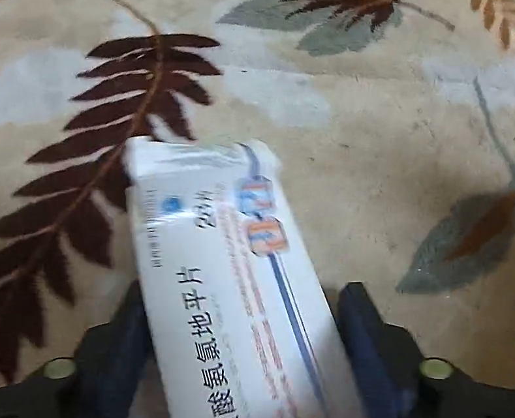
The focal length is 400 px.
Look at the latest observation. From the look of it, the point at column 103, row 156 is 14.2cm from the camera.
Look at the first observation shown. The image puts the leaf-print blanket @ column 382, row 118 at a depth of 17.3cm.
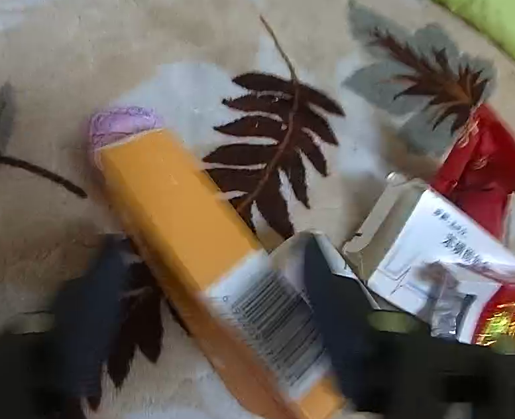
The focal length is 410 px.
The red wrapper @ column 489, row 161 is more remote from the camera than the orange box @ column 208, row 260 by 7.6cm.
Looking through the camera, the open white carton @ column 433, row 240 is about 17.2cm away.
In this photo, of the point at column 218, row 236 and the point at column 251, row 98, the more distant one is the point at column 251, row 98.
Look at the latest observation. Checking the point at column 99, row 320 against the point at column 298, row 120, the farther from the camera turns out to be the point at column 298, row 120.
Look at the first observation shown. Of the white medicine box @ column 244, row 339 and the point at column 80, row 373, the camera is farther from the white medicine box @ column 244, row 339.
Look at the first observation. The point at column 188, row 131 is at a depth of 15.5cm.
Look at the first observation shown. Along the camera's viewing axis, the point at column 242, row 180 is 12.4cm out.
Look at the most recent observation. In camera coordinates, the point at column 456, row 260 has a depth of 17.5cm.
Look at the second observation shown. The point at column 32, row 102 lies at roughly 13.3cm from the camera.
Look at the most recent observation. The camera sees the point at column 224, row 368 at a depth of 13.3cm.
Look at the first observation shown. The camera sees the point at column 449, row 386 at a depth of 7.1cm.
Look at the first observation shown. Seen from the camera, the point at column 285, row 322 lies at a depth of 10.6cm.
